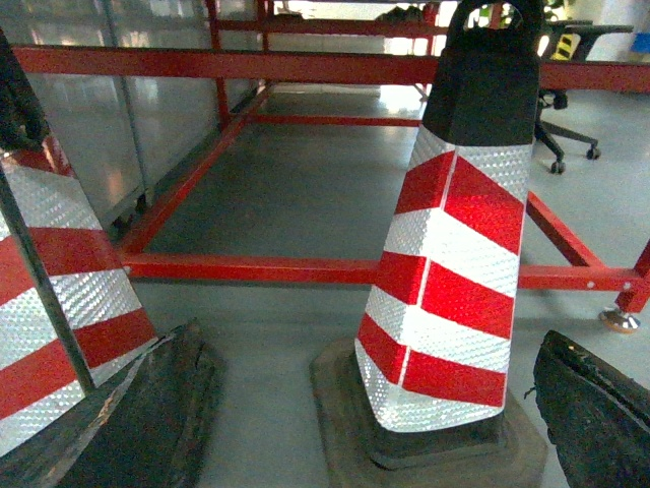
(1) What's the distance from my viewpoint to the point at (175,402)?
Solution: 8.8 cm.
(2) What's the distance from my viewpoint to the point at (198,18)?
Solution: 171.0 cm.
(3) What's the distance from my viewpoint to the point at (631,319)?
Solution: 94.6 cm.
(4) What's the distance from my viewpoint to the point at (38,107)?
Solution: 44.5 cm.
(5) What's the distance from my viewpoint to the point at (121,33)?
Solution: 112.4 cm.
